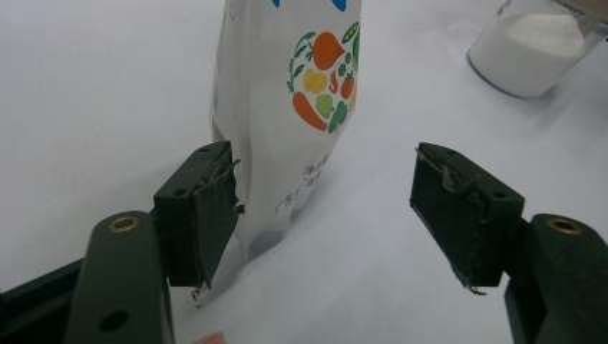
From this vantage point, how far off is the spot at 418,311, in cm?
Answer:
The camera is 13.9 centimetres from the spot at 418,311.
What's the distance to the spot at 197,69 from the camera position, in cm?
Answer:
Somewhere near 19.6 centimetres.
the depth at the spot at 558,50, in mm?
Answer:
Looks like 242 millimetres.
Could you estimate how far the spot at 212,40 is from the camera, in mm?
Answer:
Somewhere near 217 millimetres.
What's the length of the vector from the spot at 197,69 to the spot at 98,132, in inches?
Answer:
Close to 2.8 inches.
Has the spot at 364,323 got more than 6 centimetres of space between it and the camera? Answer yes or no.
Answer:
Yes.
